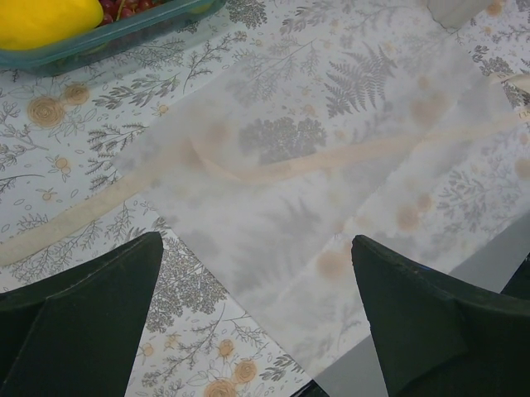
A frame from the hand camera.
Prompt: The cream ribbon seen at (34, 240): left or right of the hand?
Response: Aligning the TCP with the cream ribbon seen at (34, 240) requires a shift to the left.

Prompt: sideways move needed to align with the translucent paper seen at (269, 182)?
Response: The left/right gap between the gripper fingers and the translucent paper seen at (269, 182) measures 1.5 centimeters right.

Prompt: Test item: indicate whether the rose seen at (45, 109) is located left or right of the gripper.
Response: Relative to the end effector, the rose seen at (45, 109) falls on the left.

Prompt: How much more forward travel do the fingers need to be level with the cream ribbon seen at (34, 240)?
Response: Along where the gripper points, the separation between its tips and the cream ribbon seen at (34, 240) is 11.7 centimeters.

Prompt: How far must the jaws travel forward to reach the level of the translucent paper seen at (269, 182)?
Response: Moving straight along its axis, the tool tip reaches the level of the translucent paper seen at (269, 182) after 22.2 centimeters.

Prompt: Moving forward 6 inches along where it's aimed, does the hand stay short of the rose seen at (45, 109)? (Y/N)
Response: Y.

